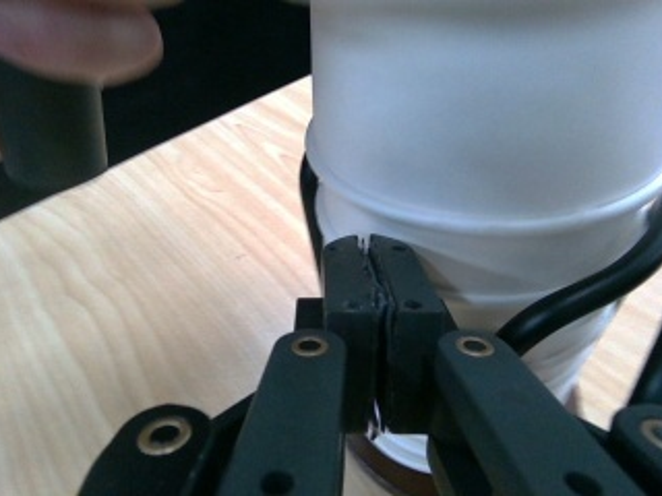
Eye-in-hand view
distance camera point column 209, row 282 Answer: 10.9 inches.
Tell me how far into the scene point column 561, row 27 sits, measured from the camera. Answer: 2.9 inches.
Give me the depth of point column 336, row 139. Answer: 4.1 inches.
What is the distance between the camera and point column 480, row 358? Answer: 2.7 inches.
